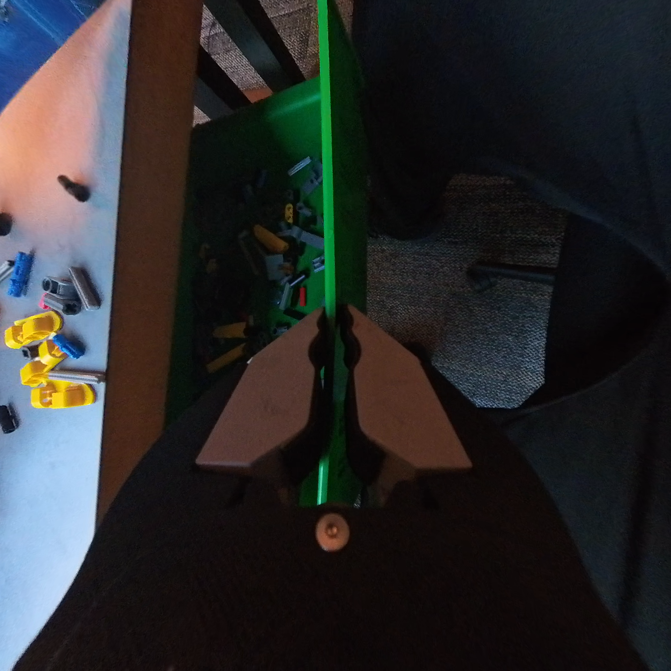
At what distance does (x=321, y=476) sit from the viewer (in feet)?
0.435

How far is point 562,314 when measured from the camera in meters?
0.272

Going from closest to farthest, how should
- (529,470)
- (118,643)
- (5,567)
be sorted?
(118,643), (529,470), (5,567)

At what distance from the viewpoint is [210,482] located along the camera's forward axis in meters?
0.061

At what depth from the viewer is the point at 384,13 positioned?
202mm

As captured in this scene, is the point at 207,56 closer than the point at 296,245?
No

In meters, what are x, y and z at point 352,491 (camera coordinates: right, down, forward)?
(0.010, 0.092, 0.167)

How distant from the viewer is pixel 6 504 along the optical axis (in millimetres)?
167

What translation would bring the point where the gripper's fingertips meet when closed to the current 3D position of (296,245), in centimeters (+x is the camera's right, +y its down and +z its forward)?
(-3.0, -5.5, 6.6)

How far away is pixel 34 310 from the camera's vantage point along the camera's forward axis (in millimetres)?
148

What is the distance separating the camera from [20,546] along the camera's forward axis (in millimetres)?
162

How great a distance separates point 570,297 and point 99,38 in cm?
36.7

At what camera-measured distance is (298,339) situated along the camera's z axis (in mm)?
106

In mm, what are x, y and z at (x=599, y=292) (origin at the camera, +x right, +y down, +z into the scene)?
(222, -36, 237)

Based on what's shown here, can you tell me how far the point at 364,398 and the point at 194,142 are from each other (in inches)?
10.18

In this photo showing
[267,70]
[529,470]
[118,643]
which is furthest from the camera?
[267,70]

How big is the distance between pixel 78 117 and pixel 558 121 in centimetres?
26.0

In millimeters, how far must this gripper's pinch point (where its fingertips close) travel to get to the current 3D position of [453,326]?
617

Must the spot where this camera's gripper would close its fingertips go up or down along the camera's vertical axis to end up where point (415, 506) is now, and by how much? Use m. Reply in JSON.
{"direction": "down", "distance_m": 0.049}

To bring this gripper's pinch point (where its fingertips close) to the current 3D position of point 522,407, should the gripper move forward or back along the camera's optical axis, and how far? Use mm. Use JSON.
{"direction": "forward", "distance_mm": 73}

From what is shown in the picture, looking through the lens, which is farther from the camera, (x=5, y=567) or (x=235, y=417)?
(x=5, y=567)

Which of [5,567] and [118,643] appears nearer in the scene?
[118,643]

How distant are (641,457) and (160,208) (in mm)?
281

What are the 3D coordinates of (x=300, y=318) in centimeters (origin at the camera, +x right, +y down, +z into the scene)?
(-2.7, -1.3, 21.3)

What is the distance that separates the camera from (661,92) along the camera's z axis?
134mm

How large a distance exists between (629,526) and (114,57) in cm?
33.6

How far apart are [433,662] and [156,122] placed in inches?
7.50
